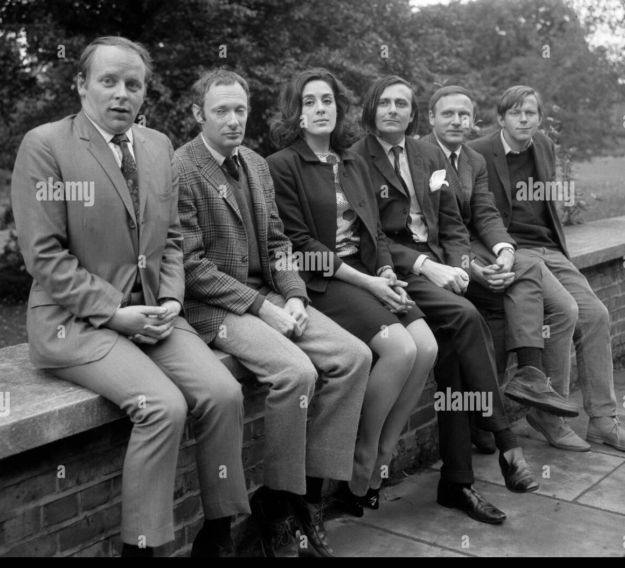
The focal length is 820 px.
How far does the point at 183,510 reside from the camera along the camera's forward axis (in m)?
3.28

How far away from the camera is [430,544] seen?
3.61 meters

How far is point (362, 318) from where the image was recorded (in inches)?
153

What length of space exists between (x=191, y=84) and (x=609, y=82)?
929 centimetres

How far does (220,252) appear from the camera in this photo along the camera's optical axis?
369cm

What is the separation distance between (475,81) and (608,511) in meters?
19.1

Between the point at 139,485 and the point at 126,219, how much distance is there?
3.33 feet

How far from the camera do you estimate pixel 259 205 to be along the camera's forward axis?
12.6 ft

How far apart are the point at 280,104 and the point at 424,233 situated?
109cm

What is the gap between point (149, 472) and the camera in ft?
9.24

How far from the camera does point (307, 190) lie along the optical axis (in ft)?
13.7

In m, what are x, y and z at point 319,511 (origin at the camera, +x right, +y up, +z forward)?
(0.03, -0.98, 3.56)

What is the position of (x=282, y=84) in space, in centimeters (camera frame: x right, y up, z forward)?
(-39, 256, 1057)

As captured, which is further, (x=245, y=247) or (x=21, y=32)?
(x=21, y=32)

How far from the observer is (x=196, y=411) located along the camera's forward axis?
120 inches

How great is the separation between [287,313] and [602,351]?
7.97 feet

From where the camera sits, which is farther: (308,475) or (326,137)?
(326,137)

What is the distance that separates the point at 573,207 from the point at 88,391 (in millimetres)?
9053

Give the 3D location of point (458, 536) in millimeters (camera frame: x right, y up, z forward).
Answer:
(654, -1130, 3680)

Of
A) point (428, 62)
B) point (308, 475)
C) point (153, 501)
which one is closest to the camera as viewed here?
point (153, 501)

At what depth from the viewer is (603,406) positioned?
197 inches

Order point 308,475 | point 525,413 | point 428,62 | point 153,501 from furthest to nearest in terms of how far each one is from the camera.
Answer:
1. point 428,62
2. point 525,413
3. point 308,475
4. point 153,501

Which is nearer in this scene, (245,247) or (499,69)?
(245,247)
